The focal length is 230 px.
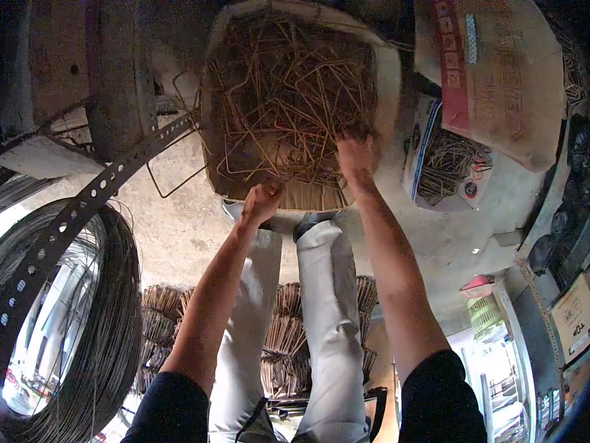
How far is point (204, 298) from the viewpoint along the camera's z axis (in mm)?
273

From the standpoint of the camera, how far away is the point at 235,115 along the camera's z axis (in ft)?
1.475

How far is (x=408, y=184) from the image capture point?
2.044 ft

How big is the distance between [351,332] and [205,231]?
64.2 cm

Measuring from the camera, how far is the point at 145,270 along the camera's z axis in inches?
38.86

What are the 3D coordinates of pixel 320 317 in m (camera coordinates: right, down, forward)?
(0.058, 0.208, 0.464)

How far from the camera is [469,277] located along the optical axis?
1089 mm

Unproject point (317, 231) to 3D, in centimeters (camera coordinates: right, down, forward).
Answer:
(6.7, 2.9, 67.3)

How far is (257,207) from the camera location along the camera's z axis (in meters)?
0.433

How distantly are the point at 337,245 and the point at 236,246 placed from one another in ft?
1.034

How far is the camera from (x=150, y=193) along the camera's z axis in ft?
2.284

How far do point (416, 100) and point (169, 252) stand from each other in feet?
3.634

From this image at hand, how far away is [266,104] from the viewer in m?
0.471

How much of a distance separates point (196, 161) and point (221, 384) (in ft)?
2.008

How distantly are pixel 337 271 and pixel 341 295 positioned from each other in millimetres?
72

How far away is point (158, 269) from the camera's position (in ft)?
3.181

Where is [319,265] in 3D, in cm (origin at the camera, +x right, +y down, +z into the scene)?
(6.2, 11.0, 56.6)
